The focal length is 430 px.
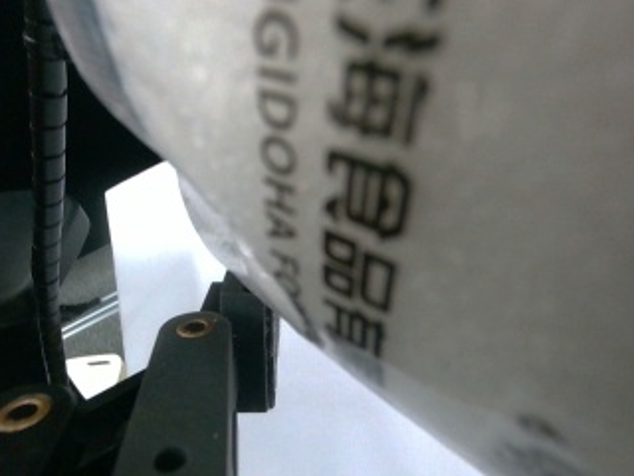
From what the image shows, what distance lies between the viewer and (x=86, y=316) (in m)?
1.193

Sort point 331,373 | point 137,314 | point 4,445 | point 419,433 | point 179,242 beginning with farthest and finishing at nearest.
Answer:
1. point 179,242
2. point 137,314
3. point 331,373
4. point 419,433
5. point 4,445

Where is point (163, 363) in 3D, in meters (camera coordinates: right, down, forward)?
(-0.028, 0.023, 0.077)

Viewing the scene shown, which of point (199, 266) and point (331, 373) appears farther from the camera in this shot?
point (199, 266)

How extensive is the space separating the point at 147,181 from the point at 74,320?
1037 mm

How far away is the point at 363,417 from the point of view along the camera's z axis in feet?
0.625

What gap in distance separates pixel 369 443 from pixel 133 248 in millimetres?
226

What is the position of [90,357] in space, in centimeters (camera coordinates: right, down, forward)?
(-55.8, 29.5, 103.1)

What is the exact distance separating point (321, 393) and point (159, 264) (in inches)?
6.27

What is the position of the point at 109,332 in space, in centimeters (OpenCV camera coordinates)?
(-56.8, 25.8, 115.2)

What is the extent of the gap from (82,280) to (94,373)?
0.403 meters

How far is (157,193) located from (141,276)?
0.292 ft

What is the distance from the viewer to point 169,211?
0.337 m

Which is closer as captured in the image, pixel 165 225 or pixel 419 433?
pixel 419 433

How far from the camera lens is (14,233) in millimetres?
212

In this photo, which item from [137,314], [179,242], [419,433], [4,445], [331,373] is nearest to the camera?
[4,445]

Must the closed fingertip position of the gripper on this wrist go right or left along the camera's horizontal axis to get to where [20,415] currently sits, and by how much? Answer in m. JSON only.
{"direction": "left", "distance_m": 0.053}

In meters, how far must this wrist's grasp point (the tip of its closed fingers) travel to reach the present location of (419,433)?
0.106

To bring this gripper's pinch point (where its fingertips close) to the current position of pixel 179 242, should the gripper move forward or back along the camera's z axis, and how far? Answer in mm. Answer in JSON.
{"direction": "forward", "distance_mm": 197}

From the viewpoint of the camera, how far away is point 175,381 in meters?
0.073

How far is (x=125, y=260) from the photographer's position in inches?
12.36

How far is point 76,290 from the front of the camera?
1261mm

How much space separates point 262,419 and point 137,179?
0.261 metres

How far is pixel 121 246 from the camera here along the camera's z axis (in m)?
0.326

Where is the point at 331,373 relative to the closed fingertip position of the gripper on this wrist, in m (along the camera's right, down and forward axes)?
(0.002, 0.057, 0.096)

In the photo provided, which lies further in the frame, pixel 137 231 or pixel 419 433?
pixel 137 231

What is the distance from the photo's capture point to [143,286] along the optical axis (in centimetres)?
29.0
